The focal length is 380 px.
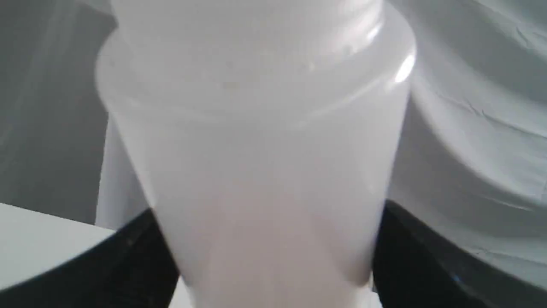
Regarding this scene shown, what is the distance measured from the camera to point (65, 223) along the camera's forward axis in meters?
0.432

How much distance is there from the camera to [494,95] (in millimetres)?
1043

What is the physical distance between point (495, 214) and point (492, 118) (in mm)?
343

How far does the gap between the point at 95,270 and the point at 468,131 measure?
3.802ft

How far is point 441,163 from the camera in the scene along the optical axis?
111.1cm

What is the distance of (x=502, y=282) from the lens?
71 millimetres

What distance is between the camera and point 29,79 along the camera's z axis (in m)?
0.835

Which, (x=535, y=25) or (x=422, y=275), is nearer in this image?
(x=422, y=275)

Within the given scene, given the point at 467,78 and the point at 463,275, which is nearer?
the point at 463,275

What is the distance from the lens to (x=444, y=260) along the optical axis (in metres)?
0.080

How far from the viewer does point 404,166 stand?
1.122 meters

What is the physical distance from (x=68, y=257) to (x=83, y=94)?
551mm

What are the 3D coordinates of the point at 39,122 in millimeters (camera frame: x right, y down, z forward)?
(-534, -51, 877)

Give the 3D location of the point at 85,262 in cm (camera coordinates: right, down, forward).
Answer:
(-3.8, 2.4, 7.8)

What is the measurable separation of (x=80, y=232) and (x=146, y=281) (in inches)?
15.36

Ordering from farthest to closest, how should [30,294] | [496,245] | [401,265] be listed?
[496,245] → [401,265] → [30,294]

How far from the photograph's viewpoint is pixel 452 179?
3.746 feet

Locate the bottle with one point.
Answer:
[256,149]
